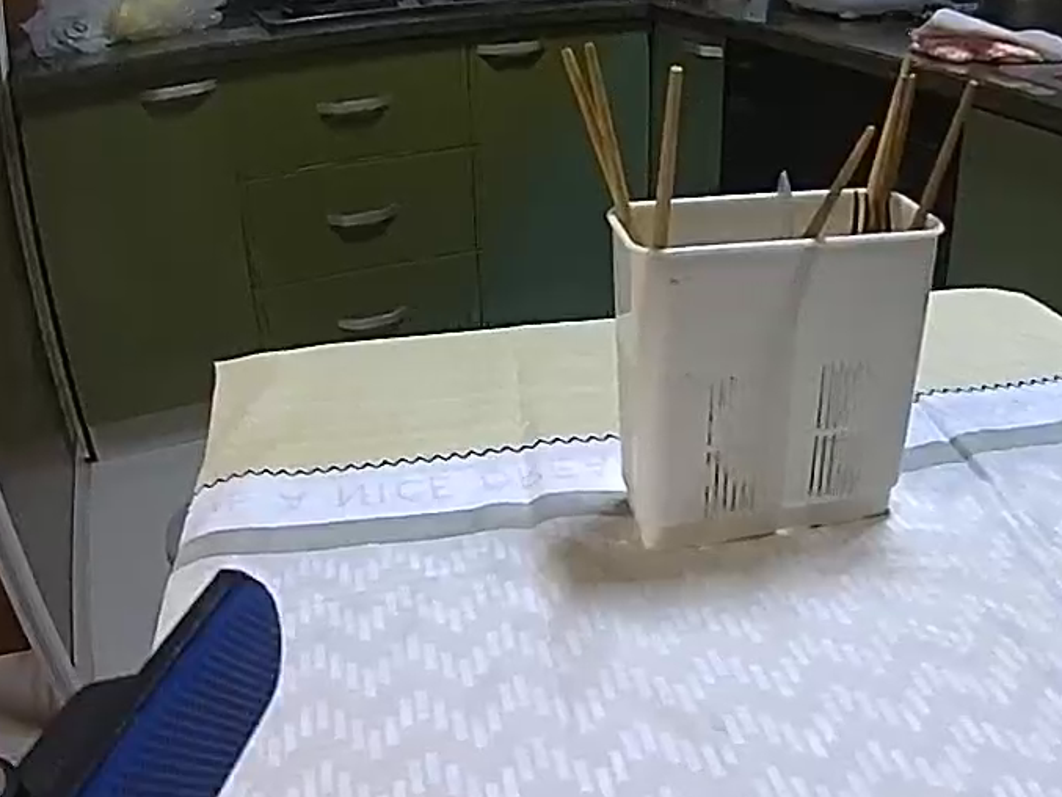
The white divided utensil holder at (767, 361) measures 5.4 inches across.
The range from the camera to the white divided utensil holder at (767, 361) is 16.4 inches.
